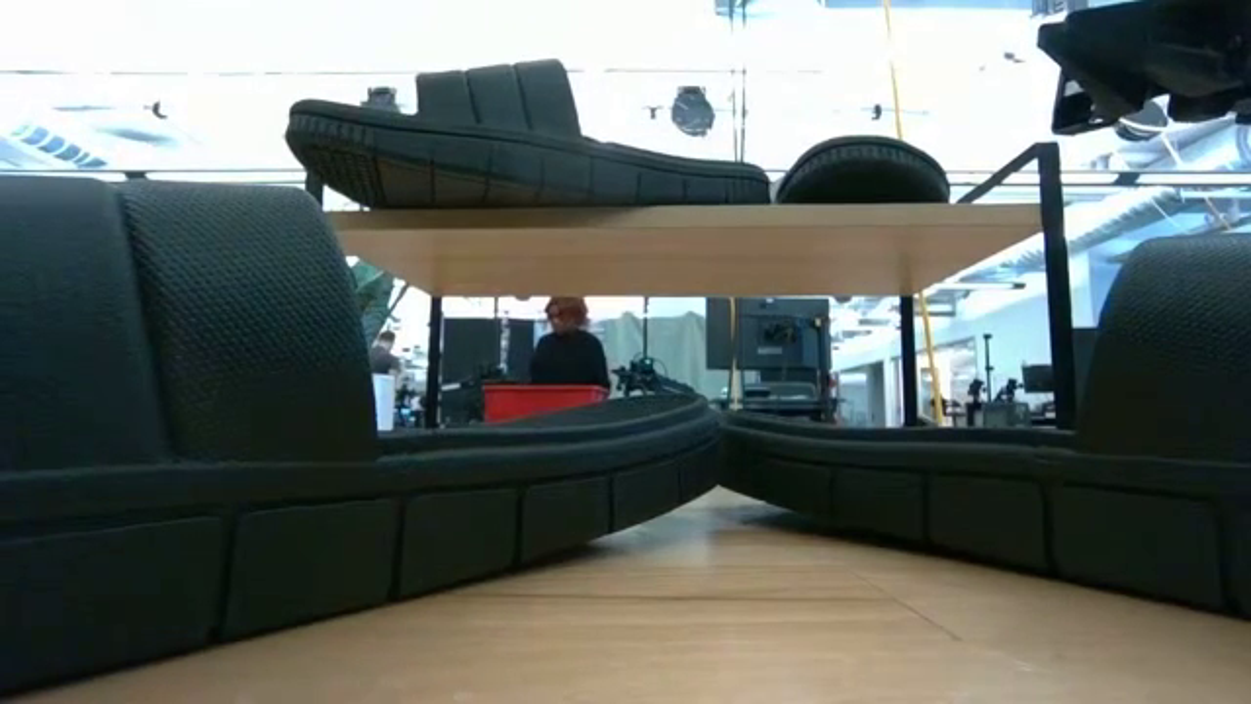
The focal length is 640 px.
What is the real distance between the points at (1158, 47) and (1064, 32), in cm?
4.1
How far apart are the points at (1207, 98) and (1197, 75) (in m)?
0.052
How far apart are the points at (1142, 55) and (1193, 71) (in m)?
0.023
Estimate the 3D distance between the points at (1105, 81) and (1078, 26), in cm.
4.6
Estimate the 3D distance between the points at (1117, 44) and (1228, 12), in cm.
4.7
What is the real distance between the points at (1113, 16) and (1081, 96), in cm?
12.3
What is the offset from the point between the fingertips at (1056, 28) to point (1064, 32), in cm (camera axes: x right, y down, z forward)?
-0.1, 0.5, -0.7
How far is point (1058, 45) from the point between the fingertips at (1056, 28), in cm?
1.2
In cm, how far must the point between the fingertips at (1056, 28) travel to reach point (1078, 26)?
1.2
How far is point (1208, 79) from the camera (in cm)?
29.9
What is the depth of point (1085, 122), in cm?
39.1
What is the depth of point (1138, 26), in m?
0.304
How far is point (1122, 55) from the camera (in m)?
0.309
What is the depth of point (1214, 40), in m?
0.303
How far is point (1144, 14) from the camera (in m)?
0.303
